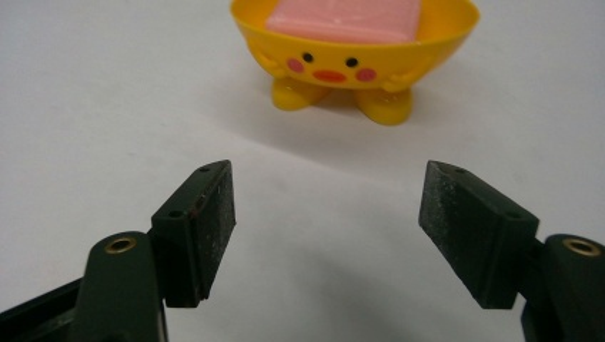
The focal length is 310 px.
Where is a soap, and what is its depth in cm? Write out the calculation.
Location: (361, 22)
Opposite edges: (266, 22), (418, 22)
Span in pixels = 418 - 266 = 152 px
Real span ≈ 7.5 cm
Depth = focal length * real span / span in pixels = 310 * 7.5 / 152 = 15.3 cm
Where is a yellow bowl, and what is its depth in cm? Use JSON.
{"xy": [394, 64], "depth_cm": 14.1}
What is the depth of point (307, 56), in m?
0.146
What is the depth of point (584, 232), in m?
0.138
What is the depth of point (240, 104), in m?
0.203
